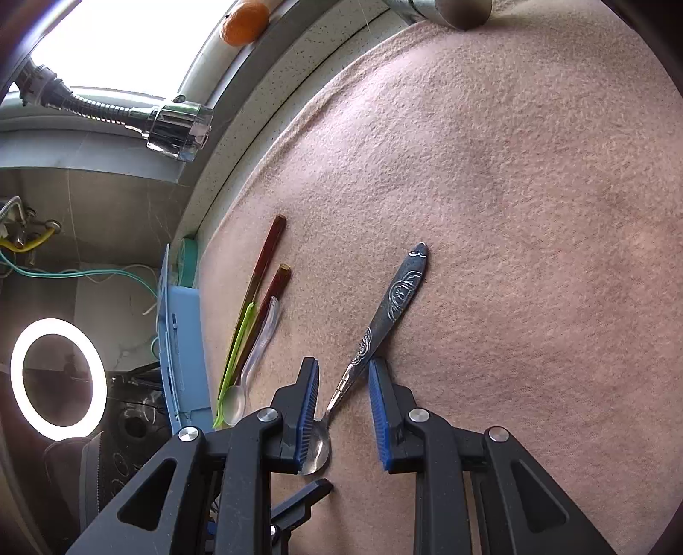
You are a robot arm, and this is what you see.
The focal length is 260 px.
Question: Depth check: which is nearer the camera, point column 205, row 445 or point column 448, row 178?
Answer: Point column 205, row 445.

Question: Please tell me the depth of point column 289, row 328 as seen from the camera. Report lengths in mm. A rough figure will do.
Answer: 169 millimeters.

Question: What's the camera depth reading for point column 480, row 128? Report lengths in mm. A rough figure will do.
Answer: 80 millimeters.

